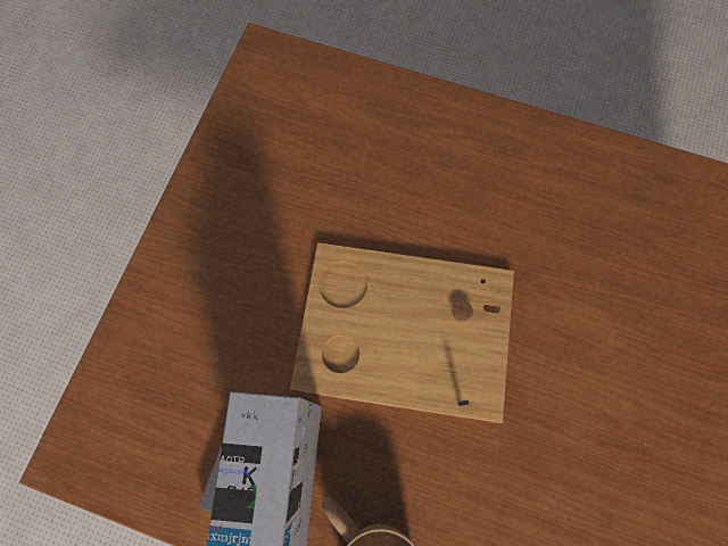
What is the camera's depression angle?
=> 74 degrees
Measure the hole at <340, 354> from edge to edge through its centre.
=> 4 centimeters
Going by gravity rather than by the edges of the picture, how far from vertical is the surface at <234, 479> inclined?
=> 90 degrees
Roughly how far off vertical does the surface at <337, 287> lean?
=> 90 degrees
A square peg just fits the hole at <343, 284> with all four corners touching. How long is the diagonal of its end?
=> 5 centimeters
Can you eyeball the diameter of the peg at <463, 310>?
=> 2 centimeters
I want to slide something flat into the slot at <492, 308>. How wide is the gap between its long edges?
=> 1 centimeter
